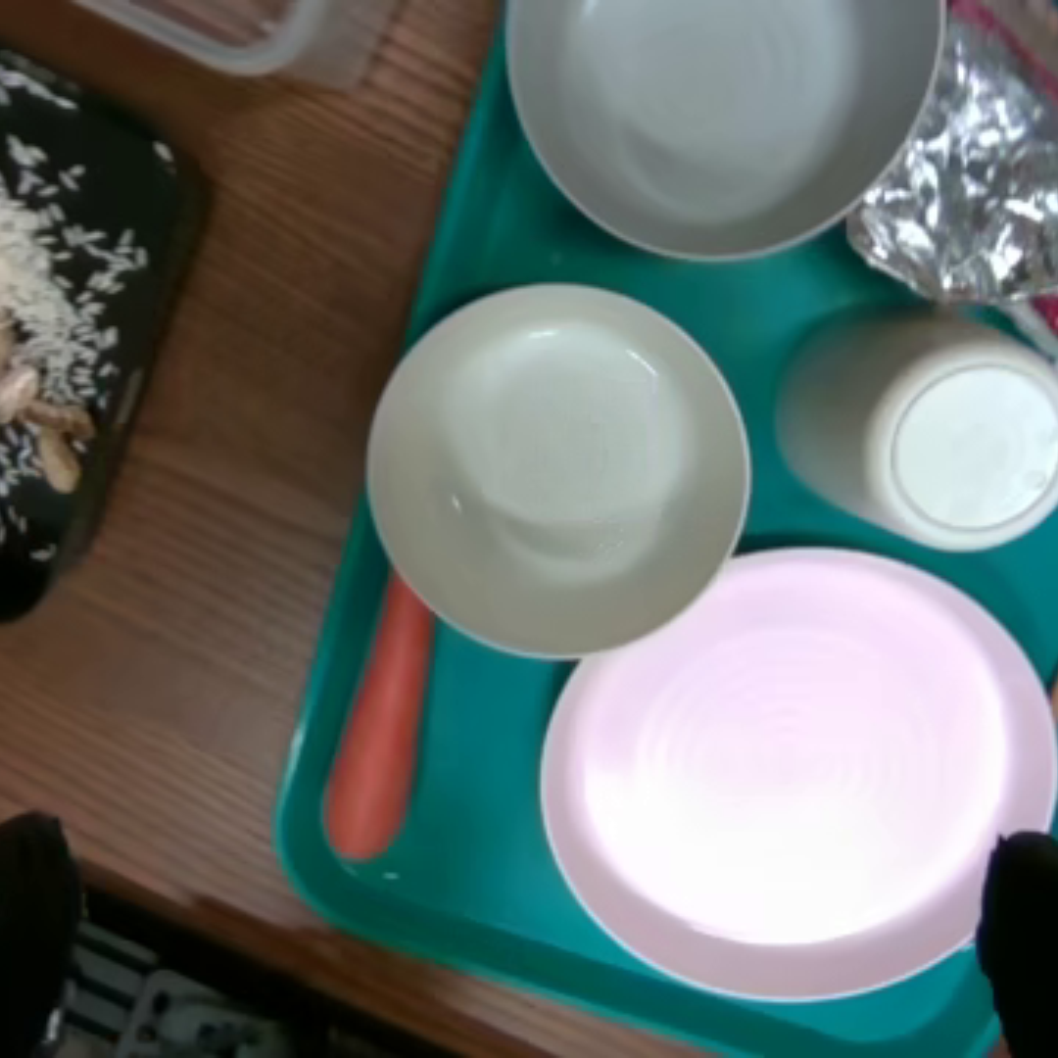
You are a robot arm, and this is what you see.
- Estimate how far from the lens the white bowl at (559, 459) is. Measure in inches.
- 13.3 inches from the camera.
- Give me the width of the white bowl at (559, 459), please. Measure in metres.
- Approximately 0.120 metres.
